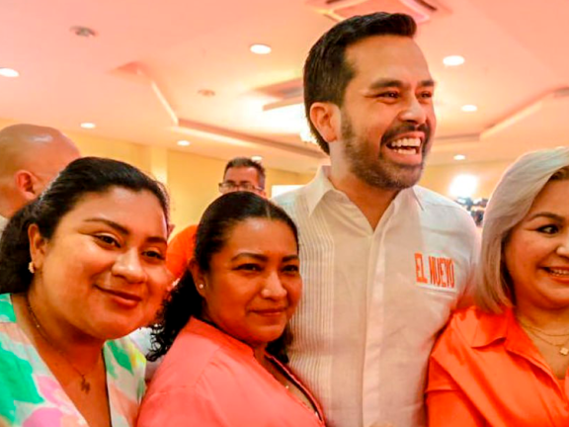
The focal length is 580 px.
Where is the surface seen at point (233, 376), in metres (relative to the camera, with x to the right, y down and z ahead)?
(-0.12, 0.38, 1.36)

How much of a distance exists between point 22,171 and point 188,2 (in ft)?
5.66

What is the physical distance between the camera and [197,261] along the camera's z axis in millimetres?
1579

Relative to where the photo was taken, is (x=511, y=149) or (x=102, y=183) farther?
(x=511, y=149)

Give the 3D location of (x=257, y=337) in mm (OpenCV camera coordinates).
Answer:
(-69, 319, 1504)

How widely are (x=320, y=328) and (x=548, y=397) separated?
1.99 feet

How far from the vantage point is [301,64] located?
17.2ft

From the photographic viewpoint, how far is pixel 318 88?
1.69 m

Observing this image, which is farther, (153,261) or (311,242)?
(311,242)

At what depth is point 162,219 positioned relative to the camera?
1.34m

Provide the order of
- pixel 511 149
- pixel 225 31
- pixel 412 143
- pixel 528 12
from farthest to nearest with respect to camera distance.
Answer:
1. pixel 511 149
2. pixel 225 31
3. pixel 528 12
4. pixel 412 143

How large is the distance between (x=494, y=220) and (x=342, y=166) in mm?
451

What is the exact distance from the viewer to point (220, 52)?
16.0 feet

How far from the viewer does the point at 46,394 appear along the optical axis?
114 centimetres

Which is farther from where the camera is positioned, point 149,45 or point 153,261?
point 149,45

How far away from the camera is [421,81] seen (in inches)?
61.9

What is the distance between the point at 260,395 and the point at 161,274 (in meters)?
0.36

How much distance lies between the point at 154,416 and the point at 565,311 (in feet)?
3.65

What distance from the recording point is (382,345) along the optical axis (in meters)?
1.58

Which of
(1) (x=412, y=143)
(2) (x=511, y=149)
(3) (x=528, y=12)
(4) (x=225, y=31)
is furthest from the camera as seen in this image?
(2) (x=511, y=149)

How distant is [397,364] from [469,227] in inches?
20.1

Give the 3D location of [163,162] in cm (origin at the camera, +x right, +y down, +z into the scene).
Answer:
(-180, -76, 880)

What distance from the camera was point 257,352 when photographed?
157 centimetres
